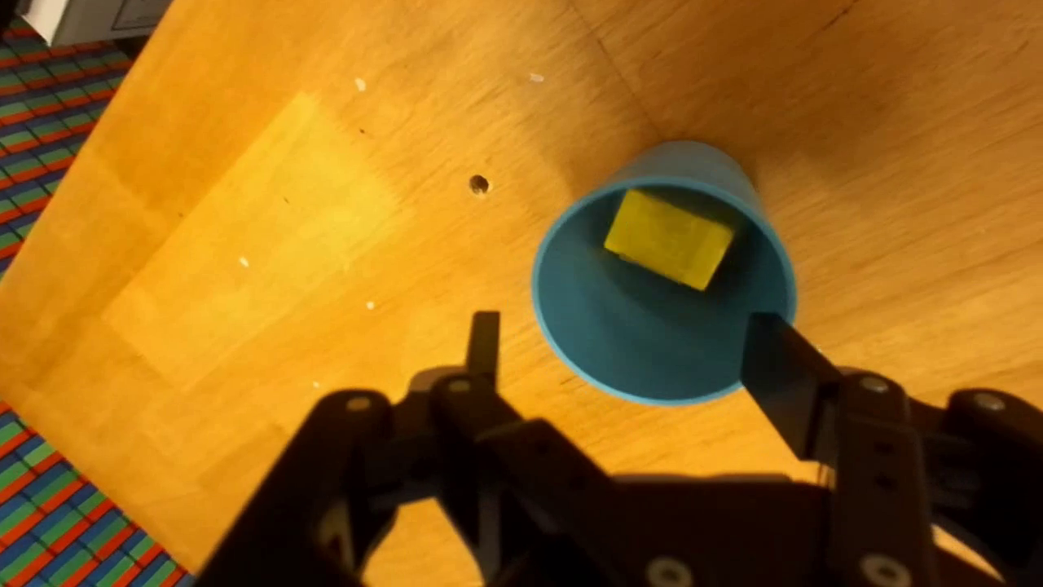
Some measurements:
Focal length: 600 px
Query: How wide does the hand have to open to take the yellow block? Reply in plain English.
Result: I'd put it at 0.9 inches.
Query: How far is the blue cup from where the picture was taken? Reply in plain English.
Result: That's 7.9 inches.
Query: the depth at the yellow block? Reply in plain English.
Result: It's roughly 7.6 inches from the lens.
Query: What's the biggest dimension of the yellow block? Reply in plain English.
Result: Somewhere around 1.4 inches.
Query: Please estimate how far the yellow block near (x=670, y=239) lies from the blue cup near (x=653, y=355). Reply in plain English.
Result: Close to 1.6 inches.
